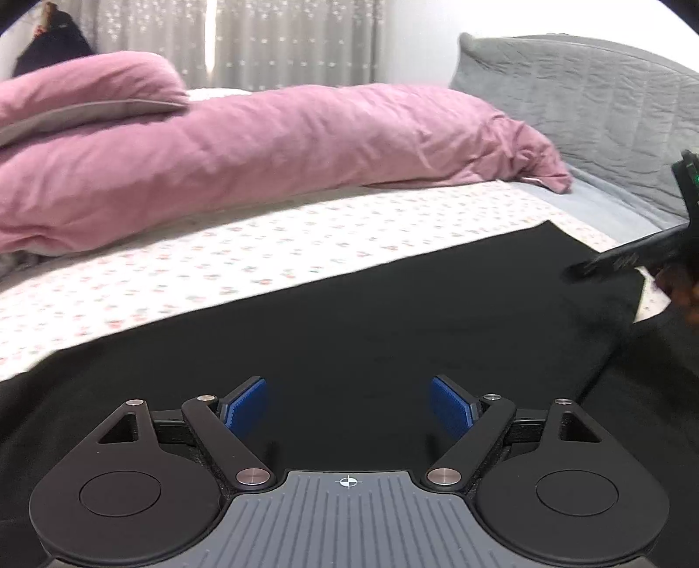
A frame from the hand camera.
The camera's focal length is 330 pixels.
**Could you work out the distance between the spot at [310, 476] and the spot at [109, 295], in cm? Digits only.**
32.5

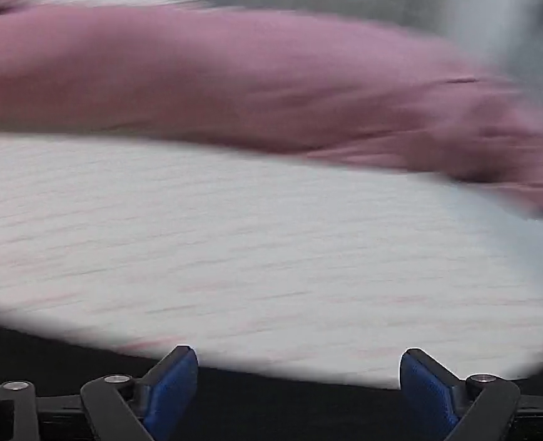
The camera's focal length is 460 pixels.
**Could you work out the distance between the spot at [4, 76] and the spot at [118, 36], in cm? Digits only.**
15.3

